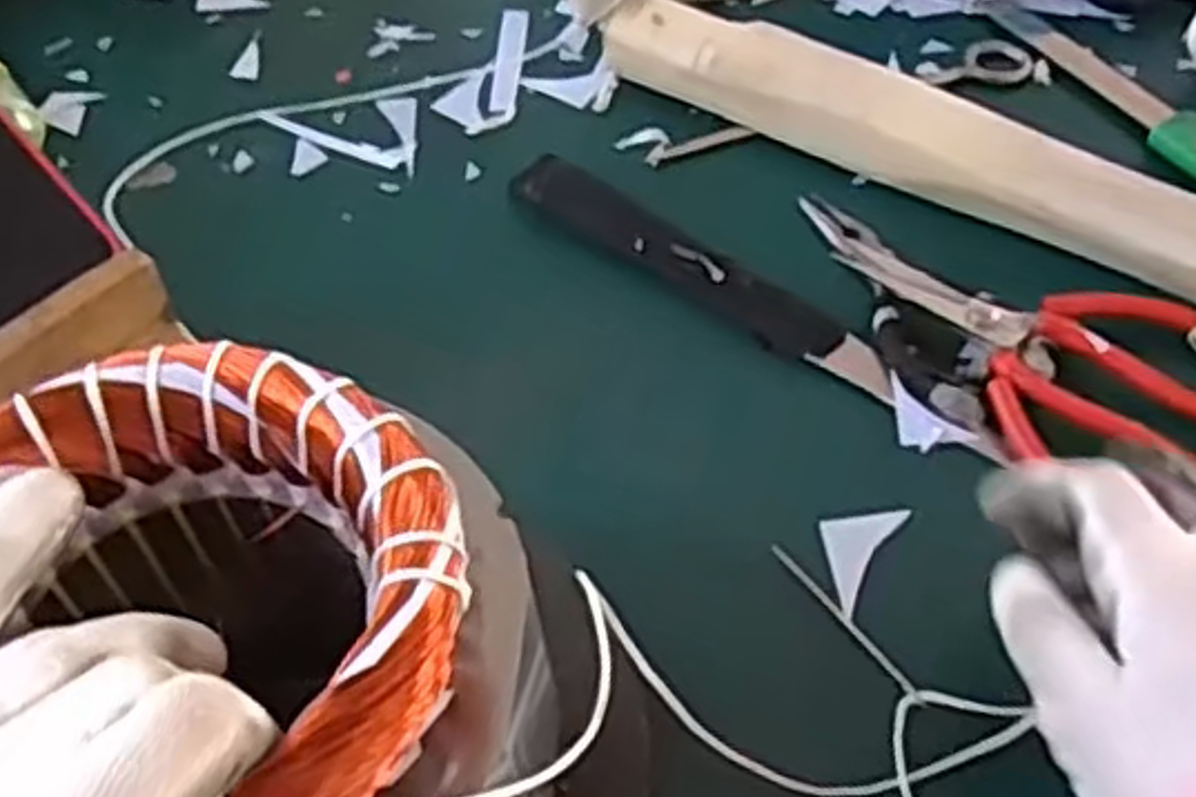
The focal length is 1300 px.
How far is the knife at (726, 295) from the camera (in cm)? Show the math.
Opposite edges: (524, 172), (894, 392)
Actual size parallel to the image plane ≈ 16.7 cm
Size in pixels = √((894 − 524)² + (392 − 172)²) = 430 px
Depth = focal length × actual size / size in pixels = 1300 × 16.7 / 430 = 50.5 cm
